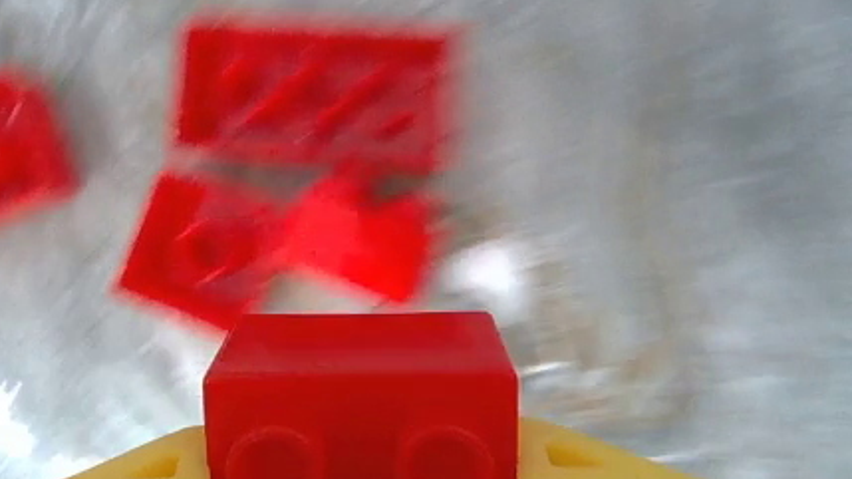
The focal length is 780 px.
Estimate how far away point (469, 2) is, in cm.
19.8
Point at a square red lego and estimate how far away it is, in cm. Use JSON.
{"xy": [201, 259], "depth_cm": 17.9}
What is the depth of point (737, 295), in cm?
18.8
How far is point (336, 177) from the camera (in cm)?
17.2
